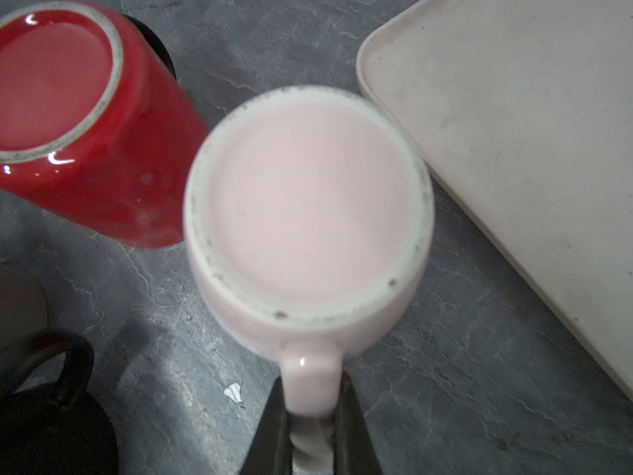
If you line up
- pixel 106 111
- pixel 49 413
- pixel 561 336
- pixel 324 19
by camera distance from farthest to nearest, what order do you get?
pixel 324 19 → pixel 561 336 → pixel 49 413 → pixel 106 111

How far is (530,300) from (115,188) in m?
0.217

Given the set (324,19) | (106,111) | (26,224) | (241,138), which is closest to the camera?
(241,138)

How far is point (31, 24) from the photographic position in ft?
0.366

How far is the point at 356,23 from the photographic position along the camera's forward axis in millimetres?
214

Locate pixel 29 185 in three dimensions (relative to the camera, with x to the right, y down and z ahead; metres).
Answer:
(-0.105, -0.018, 0.101)

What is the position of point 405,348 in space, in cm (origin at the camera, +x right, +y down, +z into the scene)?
(4.9, 5.8, 15.9)

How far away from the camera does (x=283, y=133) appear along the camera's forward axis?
75mm

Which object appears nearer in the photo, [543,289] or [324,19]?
[543,289]

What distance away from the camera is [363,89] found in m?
0.189

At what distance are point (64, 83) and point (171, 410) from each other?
0.504 ft

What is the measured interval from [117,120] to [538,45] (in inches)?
10.44

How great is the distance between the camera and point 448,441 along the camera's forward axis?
0.487 feet

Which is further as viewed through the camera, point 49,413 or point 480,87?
point 480,87

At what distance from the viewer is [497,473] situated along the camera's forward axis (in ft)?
0.475

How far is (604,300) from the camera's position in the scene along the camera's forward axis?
6.29 inches

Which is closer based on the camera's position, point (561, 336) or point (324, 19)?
point (561, 336)

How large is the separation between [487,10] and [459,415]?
0.842ft

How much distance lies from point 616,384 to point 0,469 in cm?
28.3

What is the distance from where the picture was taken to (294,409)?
70 millimetres

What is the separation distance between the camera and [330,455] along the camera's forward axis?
63 mm

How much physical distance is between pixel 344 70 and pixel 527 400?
8.66 inches

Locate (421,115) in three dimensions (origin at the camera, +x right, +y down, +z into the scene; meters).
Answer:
(0.070, -0.077, 0.190)
